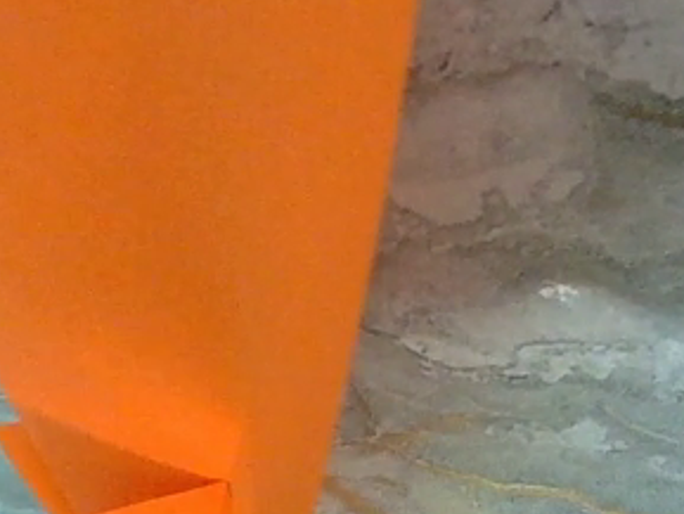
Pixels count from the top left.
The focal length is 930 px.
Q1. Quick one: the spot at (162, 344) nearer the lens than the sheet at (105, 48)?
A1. nope

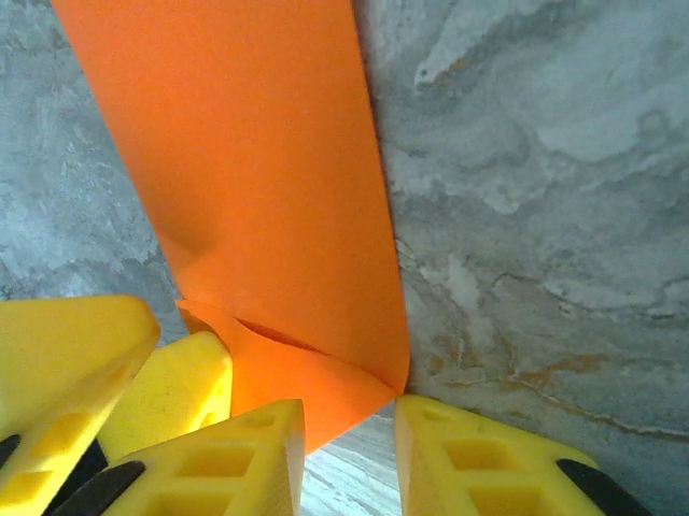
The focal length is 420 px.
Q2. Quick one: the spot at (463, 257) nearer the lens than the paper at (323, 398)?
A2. yep

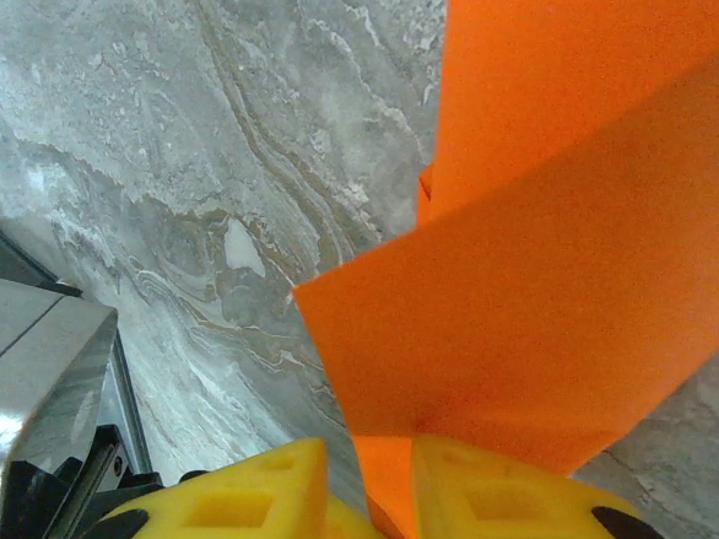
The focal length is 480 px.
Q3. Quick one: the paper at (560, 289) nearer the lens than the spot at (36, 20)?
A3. yep

